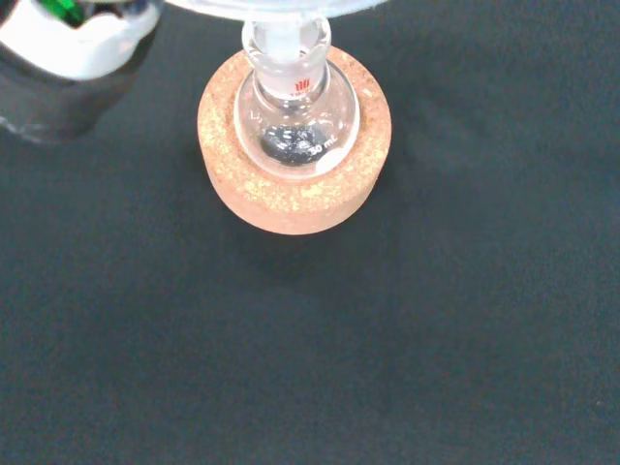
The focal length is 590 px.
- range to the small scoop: Not in the image.
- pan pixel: Not in this picture.
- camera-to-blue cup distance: Blue cup not visible.
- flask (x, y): (294,116)
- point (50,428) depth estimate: 9 in.
